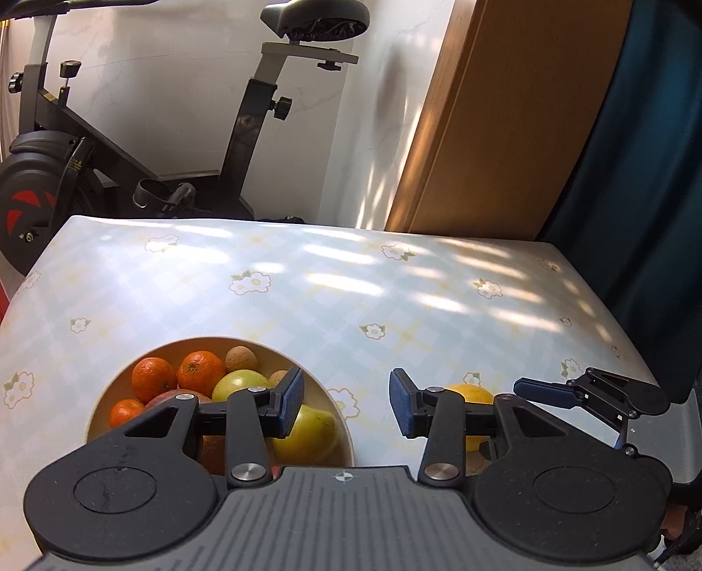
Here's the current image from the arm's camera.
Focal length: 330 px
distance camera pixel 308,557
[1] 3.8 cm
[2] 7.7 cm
1
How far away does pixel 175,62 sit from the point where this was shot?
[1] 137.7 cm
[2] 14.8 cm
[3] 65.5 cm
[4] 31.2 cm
3
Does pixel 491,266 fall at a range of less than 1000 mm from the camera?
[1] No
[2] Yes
2
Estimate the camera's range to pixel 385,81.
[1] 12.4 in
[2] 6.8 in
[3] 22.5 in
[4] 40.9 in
3
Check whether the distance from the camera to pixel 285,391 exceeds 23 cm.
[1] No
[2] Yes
1
